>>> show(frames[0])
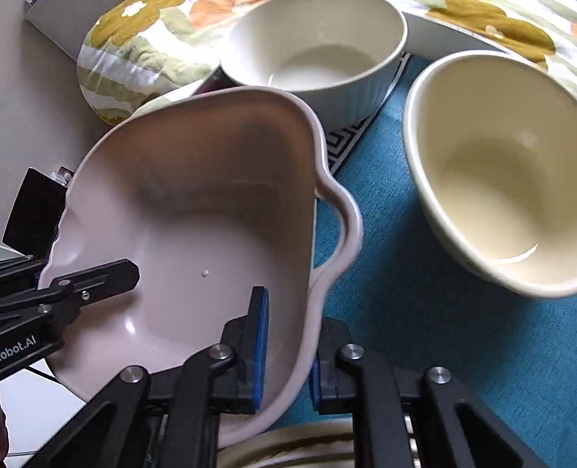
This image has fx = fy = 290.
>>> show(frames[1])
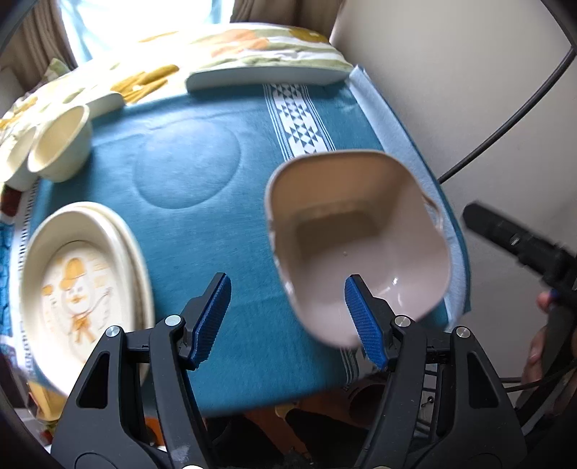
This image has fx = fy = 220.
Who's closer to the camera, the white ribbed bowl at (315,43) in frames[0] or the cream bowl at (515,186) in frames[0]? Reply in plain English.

In the depth comparison of the white ribbed bowl at (315,43) in frames[0] and the cream bowl at (515,186) in frames[0], the closer one is the cream bowl.

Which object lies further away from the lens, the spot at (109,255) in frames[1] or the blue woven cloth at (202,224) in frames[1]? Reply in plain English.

Of the spot at (109,255) in frames[1] and the blue woven cloth at (202,224) in frames[1], the one farther from the camera is the blue woven cloth at (202,224) in frames[1].

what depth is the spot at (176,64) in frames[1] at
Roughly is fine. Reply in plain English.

Along the camera's viewing axis, the spot at (176,64) in frames[1] is 55 centimeters out.

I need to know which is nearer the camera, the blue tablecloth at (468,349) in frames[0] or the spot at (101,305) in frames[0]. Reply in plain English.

Checking the blue tablecloth at (468,349) in frames[0] against the spot at (101,305) in frames[0], the one with less depth is the blue tablecloth at (468,349) in frames[0].

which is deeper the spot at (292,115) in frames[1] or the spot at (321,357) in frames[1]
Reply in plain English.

Between the spot at (321,357) in frames[1] and the spot at (292,115) in frames[1], the one that lies farther from the camera is the spot at (292,115) in frames[1].

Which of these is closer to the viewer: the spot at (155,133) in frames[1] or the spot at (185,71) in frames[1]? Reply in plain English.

Out of the spot at (155,133) in frames[1] and the spot at (185,71) in frames[1], closest to the camera is the spot at (155,133) in frames[1].

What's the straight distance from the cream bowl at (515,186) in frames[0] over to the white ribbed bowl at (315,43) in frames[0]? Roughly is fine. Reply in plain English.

A straight line from the cream bowl at (515,186) in frames[0] to the white ribbed bowl at (315,43) in frames[0] would be 16 centimeters long.

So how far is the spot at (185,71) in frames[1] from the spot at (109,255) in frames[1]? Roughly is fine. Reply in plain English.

From the spot at (185,71) in frames[1] to the spot at (109,255) in frames[1] it is 68 centimeters.

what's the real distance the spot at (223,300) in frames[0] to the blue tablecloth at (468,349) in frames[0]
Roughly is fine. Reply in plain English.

The segment joining the spot at (223,300) in frames[0] and the blue tablecloth at (468,349) in frames[0] has a length of 13 centimeters.

